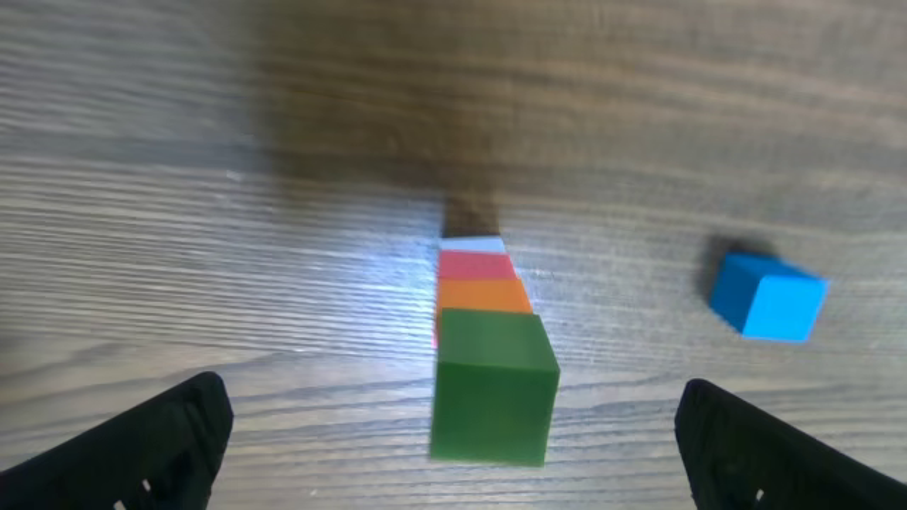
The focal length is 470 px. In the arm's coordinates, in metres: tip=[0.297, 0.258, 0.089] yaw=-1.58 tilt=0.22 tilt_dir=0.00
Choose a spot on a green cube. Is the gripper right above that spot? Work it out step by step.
Green cube: at (493, 386)
Going straight down, the gripper lands at: (452, 402)
Gap right in the image ≈ 0.009 m
Gap up in the image ≈ 0.005 m
Image right, in the arm's axes = (cos(yaw), sin(yaw)) = (cos(-1.58), sin(-1.58)) = (-0.009, -1.000)
Image up, in the arm's axes = (-sin(yaw), cos(yaw)) = (1.000, -0.009)
Move = gap right × image right + gap up × image up = 0.009 × (-0.009, -1.000) + 0.005 × (1.000, -0.009) = (0.005, -0.009) m
New position = tip + move = (0.297, 0.258) + (0.005, -0.009) = (0.302, 0.249) m
Distance to move = √(0.005² + (-0.009)²) = 0.010 m
Lined up (within 0.02 m)? 0.010 < 0.02, so yes
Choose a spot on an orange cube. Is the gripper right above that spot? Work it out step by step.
Orange cube: at (482, 296)
Going straight down, the gripper lands at: (452, 402)
Gap right in the image ≈ 0.008 m
Gap up in the image ≈ 0.011 m
Image right, in the arm's axes = (cos(yaw), sin(yaw)) = (cos(-1.58), sin(-1.58)) = (-0.009, -1.000)
Image up, in the arm's axes = (-sin(yaw), cos(yaw)) = (1.000, -0.009)
Move = gap right × image right + gap up × image up = 0.008 × (-0.009, -1.000) + 0.011 × (1.000, -0.009) = (0.011, -0.008) m
New position = tip + move = (0.297, 0.258) + (0.011, -0.008) = (0.308, 0.250) m
Distance to move = √(0.011² + (-0.008)²) = 0.014 m
Lined up (within 0.02 m)? 0.014 < 0.02, so yes
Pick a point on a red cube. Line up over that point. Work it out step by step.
Red cube: at (472, 265)
Going straight down, the gripper lands at: (452, 402)
Gap right in the image ≈ 0.006 m
Gap up in the image ≈ 0.012 m
Image right, in the arm's axes = (cos(yaw), sin(yaw)) = (cos(-1.58), sin(-1.58)) = (-0.009, -1.000)
Image up, in the arm's axes = (-sin(yaw), cos(yaw)) = (1.000, -0.009)
Move = gap right × image right + gap up × image up = 0.006 × (-0.009, -1.000) + 0.012 × (1.000, -0.009) = (0.012, -0.006) m
New position = tip + move = (0.297, 0.258) + (0.012, -0.006) = (0.309, 0.252) m
Distance to move = √(0.012² + (-0.006)²) = 0.013 m
Lined up already (within 0.02 m)? 0.013 < 0.02, so yes
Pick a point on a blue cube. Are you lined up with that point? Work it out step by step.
Blue cube: at (767, 296)
Going straight down, the gripper lands at: (452, 402)
Gap right in the image ≈ 0.119 m
Gap up in the image ≈ -0.003 m
Image right, in the arm's axes = (cos(yaw), sin(yaw)) = (cos(-1.58), sin(-1.58)) = (-0.009, -1.000)
Image up, in the arm's axes = (-sin(yaw), cos(yaw)) = (1.000, -0.009)
Move = gap right × image right + gap up × image up = 0.119 × (-0.009, -1.000) + (-0.003) × (1.000, -0.009) = (-0.004, -0.119) m
New position = tip + move = (0.297, 0.258) + (-0.004, -0.119) = (0.293, 0.139) m
Distance to move = √((-0.004)² + (-0.119)²) = 0.119 m
Lined up (within 0.02 m)? 0.119 ≥ 0.02, so no
